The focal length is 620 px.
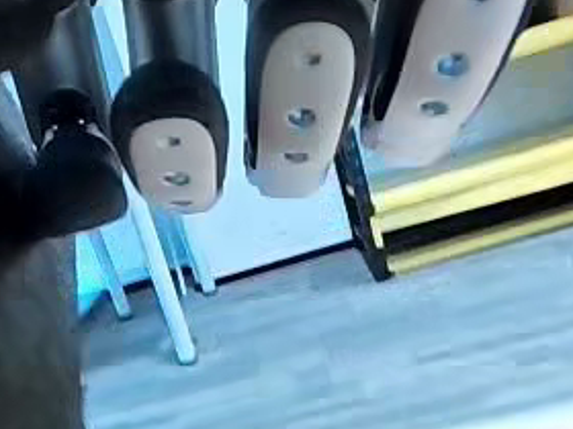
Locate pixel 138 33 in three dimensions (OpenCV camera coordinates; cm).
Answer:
(-2.3, -2.8, 9.4)

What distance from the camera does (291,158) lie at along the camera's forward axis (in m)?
0.108

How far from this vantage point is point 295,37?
8.4cm

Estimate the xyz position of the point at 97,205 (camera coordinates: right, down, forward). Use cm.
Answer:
(-3.1, -0.1, 9.8)

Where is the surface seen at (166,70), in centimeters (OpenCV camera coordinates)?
(-1.9, -2.2, 9.4)

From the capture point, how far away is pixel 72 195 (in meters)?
0.095

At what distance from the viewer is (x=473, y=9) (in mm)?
80

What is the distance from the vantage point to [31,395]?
2.88 inches

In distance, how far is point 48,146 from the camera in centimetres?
10.1

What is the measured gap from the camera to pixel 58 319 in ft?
0.302

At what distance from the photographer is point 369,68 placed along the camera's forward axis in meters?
0.094

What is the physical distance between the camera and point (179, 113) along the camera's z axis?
0.309 feet
